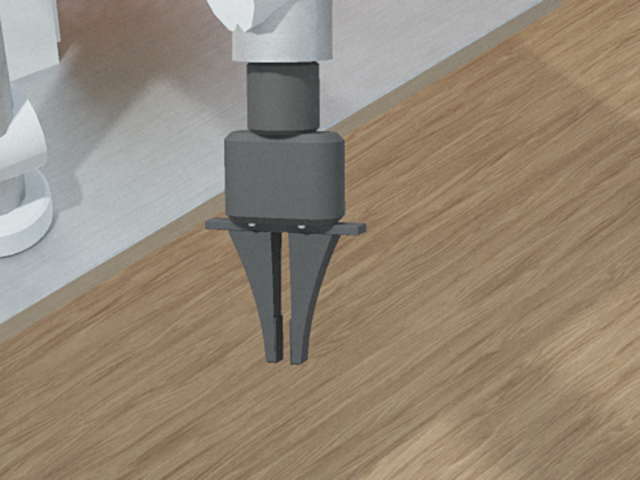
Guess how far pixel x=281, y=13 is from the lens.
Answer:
I'd estimate 1.07 m.
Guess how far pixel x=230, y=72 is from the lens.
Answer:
I'd estimate 1.85 m.
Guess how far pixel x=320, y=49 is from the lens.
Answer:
I'd estimate 1.09 m.
